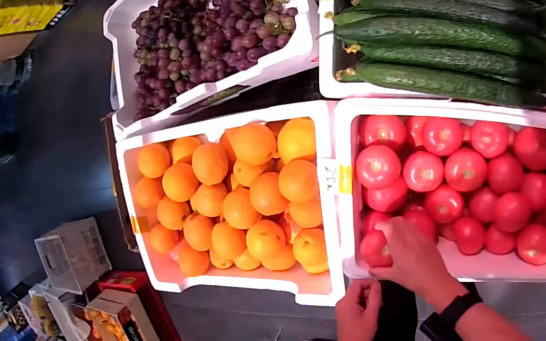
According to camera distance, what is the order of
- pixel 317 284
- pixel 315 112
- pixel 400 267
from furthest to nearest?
1. pixel 317 284
2. pixel 315 112
3. pixel 400 267

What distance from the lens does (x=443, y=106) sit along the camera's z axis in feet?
1.306

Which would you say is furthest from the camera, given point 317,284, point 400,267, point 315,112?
point 317,284

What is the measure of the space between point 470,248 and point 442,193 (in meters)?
0.112

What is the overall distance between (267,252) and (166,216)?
0.859 ft

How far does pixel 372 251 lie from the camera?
0.457m

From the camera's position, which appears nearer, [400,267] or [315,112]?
[400,267]

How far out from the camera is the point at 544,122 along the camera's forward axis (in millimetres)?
318

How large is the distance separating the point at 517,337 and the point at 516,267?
0.734 ft

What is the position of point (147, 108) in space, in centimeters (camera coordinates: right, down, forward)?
(-32.3, -16.1, 73.6)

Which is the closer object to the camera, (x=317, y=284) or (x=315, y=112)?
(x=315, y=112)

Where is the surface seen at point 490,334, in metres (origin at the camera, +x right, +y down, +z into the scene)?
(0.241, 0.187, 0.259)

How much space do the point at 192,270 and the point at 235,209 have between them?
24.1 centimetres

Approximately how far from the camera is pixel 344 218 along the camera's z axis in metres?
0.480

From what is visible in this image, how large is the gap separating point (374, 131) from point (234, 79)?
294 mm

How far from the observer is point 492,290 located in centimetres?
83.9

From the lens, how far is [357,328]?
396 mm

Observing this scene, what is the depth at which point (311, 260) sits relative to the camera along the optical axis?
54.5 centimetres

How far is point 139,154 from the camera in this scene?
64.9 centimetres

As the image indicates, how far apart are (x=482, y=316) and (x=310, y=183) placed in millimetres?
318

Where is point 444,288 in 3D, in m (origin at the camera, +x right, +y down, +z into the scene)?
(0.219, 0.151, 0.342)

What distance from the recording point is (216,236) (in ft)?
2.097
